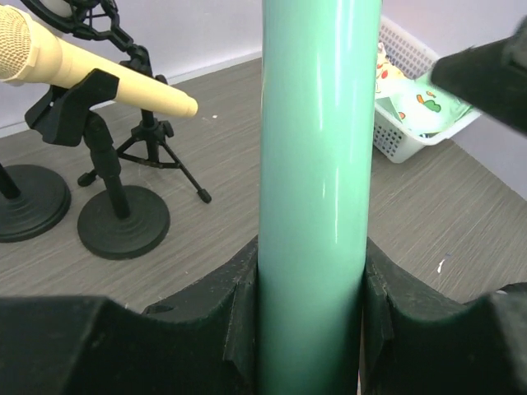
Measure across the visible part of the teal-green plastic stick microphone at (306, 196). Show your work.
Actual span ≈ 3.0 cm
Opposite edges: (261, 196), (368, 198)
Span in pixels = √((368 - 261)² + (198 - 196)²) = 107 px
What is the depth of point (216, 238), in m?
0.493
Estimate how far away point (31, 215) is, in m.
0.431
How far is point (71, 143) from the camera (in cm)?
30.5
